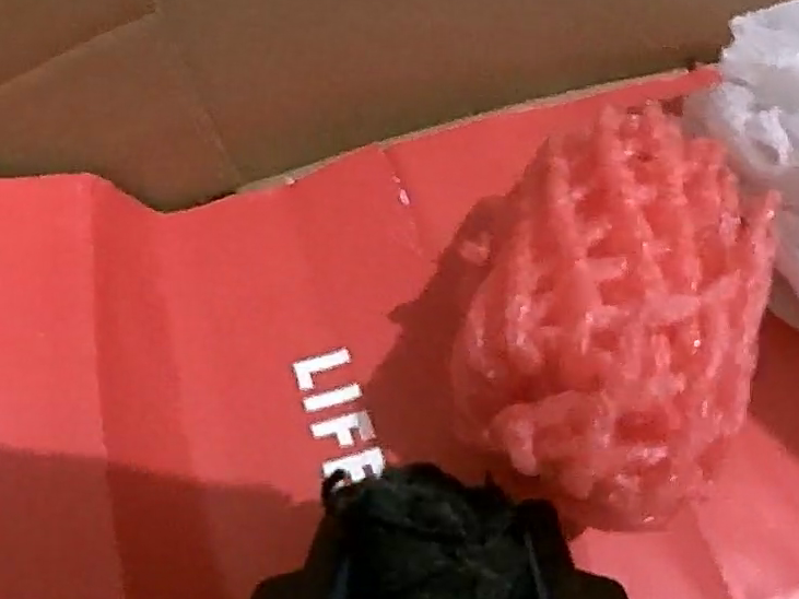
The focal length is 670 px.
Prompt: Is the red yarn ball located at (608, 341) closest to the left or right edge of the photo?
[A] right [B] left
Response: [A] right

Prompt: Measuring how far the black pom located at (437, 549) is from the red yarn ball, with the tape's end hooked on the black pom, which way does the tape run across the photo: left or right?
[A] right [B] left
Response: [A] right

